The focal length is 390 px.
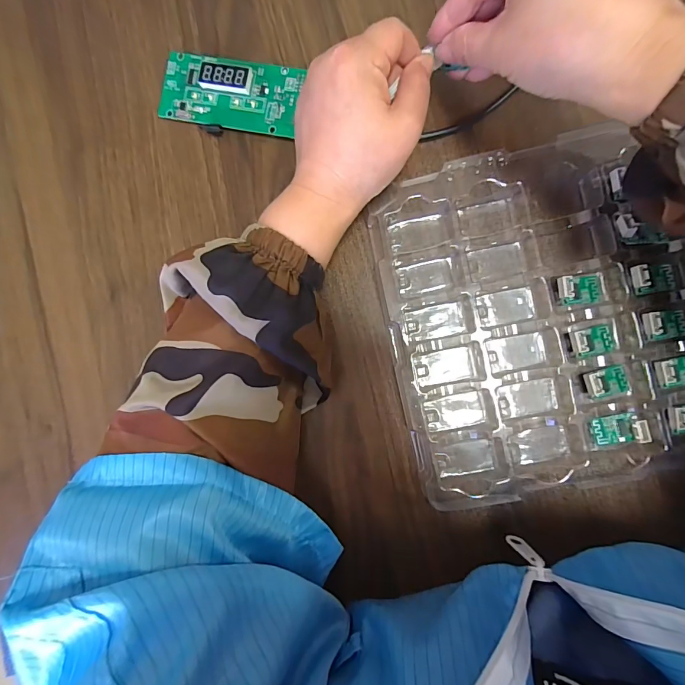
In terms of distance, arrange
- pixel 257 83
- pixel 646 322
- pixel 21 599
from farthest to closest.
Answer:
pixel 257 83 > pixel 646 322 > pixel 21 599

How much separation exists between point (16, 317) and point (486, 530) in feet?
1.181

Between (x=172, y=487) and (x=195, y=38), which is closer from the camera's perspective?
(x=172, y=487)

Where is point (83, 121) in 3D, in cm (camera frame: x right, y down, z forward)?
(-18.8, -16.1, 28.1)

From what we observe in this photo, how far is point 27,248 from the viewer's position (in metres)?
0.283

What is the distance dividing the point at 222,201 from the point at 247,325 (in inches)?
4.88

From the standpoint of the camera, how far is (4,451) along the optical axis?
27.6 centimetres

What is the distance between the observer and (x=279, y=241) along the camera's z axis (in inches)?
8.28

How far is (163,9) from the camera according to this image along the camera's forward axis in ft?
0.912

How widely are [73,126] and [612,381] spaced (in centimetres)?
40.8

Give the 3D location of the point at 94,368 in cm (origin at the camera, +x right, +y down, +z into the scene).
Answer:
(-17.6, 1.8, 27.4)

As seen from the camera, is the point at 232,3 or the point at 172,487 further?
the point at 232,3

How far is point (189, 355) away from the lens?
0.663ft

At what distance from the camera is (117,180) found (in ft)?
0.912

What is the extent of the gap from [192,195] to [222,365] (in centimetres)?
14.4

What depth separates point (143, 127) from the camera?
0.277 metres

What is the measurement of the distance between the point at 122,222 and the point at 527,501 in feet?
1.098

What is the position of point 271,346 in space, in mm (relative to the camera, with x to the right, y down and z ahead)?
(-37, 2, 201)

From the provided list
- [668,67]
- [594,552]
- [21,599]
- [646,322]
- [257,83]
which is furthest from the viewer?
[257,83]

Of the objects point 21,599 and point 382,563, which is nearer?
point 21,599

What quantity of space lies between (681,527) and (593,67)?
26.0 cm

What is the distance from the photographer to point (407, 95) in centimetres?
21.2

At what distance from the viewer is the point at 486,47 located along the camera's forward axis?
0.193 m
